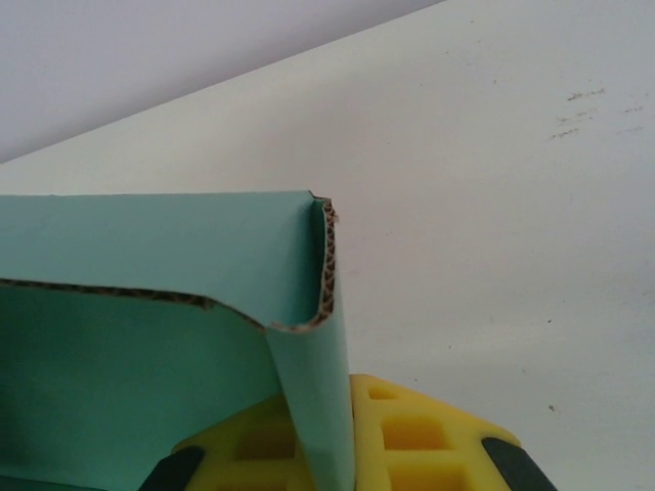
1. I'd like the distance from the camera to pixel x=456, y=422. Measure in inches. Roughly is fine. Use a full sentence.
The camera sees pixel x=456, y=422 at a depth of 3 inches.
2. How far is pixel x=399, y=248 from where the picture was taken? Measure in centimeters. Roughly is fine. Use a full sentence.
From the viewpoint of this photo, pixel x=399, y=248 is 26 centimeters away.
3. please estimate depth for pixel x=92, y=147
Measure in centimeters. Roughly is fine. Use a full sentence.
The depth of pixel x=92, y=147 is 43 centimeters.
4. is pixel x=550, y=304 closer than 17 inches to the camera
yes
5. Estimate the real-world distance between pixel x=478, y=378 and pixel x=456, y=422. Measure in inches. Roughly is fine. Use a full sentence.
The segment joining pixel x=478, y=378 and pixel x=456, y=422 has a length of 6 inches.
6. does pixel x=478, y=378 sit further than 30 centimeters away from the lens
no
